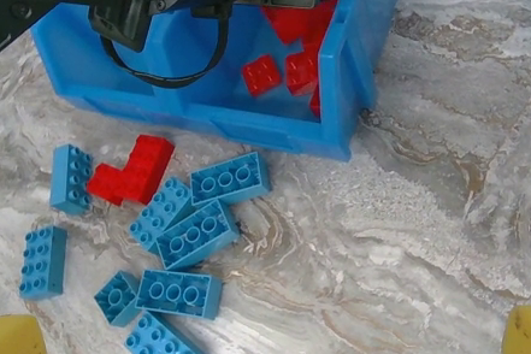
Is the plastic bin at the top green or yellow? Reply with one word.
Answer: Blue
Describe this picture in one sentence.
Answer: Light blue and red toy building bricks lie on a marbled surface beside a blue plastic bin with more red bricks inside.
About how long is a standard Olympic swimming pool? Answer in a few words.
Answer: 50 metres
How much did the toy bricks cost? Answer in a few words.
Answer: Can't tell from the photo.
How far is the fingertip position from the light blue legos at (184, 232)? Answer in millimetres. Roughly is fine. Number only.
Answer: 314
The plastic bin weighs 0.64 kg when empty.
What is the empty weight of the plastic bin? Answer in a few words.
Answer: 0.64 kg
